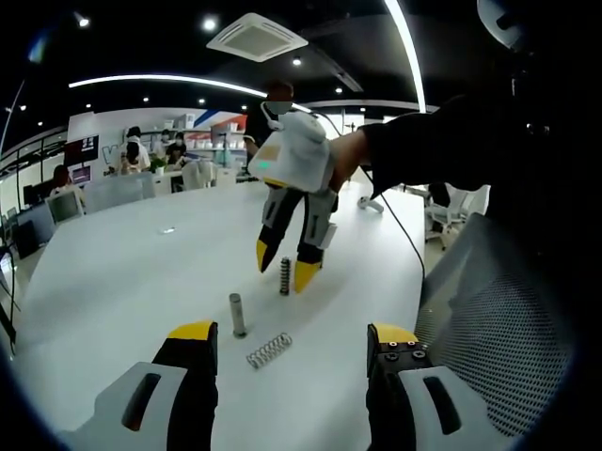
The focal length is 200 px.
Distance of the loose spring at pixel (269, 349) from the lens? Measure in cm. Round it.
About 19cm from the camera.
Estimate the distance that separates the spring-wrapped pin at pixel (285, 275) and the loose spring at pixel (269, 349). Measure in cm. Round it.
My estimate is 11cm.
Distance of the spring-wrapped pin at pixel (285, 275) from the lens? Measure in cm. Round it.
That's 27cm.
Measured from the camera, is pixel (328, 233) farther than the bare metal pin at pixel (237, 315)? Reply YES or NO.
YES.
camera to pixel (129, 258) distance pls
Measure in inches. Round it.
That's 12in.
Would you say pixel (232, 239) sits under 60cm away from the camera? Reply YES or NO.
YES.
